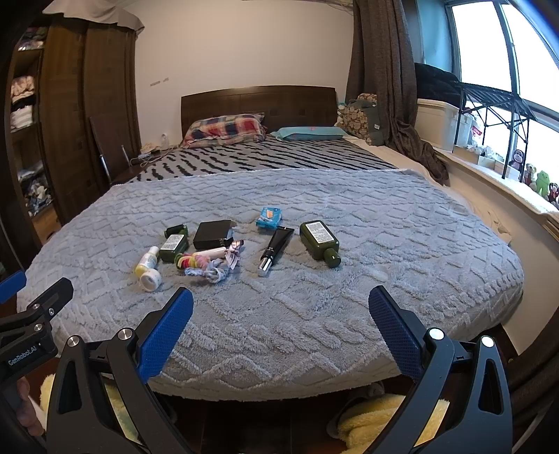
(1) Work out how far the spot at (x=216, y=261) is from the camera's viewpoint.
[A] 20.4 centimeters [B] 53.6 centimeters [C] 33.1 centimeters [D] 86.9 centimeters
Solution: [C] 33.1 centimeters
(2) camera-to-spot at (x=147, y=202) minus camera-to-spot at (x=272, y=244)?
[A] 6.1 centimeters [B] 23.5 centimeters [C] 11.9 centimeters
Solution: [B] 23.5 centimeters
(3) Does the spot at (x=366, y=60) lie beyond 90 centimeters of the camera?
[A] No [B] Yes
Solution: [B] Yes
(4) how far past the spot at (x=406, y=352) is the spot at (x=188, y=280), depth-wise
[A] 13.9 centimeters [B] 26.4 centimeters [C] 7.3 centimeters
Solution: [B] 26.4 centimeters
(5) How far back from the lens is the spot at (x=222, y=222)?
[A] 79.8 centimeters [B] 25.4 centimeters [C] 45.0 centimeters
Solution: [C] 45.0 centimeters
